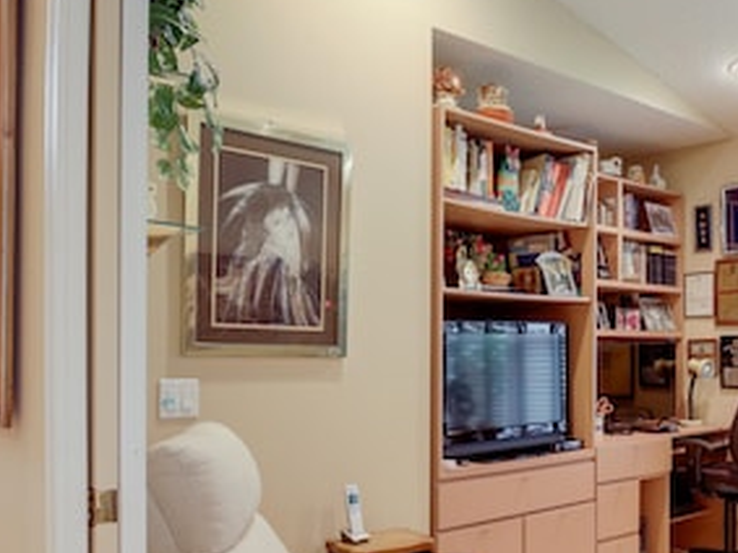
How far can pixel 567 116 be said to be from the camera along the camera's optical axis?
14.3 feet

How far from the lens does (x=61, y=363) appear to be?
1533mm

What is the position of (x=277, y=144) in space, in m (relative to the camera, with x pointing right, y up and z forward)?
(-0.28, 0.43, 2.88)

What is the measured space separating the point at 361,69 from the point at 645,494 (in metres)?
2.66

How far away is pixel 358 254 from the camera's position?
3076mm

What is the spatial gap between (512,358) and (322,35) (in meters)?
1.54

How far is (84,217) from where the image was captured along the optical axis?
1.57 metres

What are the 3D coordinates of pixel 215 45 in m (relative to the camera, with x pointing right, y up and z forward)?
(-0.46, 0.73, 2.84)

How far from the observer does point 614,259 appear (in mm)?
4272

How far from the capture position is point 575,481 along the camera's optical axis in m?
3.58

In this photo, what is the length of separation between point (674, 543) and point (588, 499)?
4.23 ft

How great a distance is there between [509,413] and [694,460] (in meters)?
1.35

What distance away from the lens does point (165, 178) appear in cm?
261

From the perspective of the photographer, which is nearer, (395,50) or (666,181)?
(395,50)

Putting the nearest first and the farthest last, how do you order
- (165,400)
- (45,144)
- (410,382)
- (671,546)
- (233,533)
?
(45,144), (233,533), (165,400), (410,382), (671,546)

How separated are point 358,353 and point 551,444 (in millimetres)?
1174

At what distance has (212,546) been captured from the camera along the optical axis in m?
1.91

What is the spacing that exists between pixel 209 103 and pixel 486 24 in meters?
1.41

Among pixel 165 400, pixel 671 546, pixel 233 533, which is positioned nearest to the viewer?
pixel 233 533

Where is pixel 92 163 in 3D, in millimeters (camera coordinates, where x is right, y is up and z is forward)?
(-469, 193, 1584)

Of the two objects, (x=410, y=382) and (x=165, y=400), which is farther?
(x=410, y=382)

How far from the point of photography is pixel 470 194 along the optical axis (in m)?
3.52
